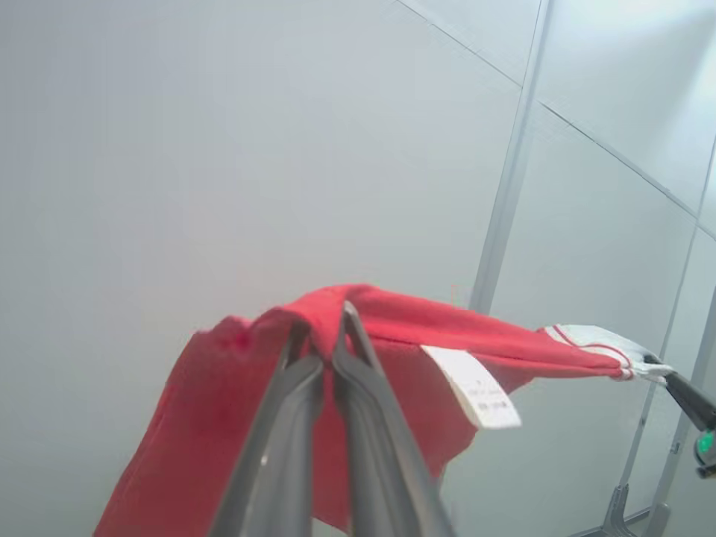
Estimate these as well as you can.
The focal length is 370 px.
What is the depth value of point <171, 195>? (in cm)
47.8 cm
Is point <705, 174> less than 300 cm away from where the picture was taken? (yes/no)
yes
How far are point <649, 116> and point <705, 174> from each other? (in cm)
42.9 cm
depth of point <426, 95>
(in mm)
691 mm
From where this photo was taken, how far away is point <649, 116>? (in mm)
1052 mm
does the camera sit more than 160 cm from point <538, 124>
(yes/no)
no
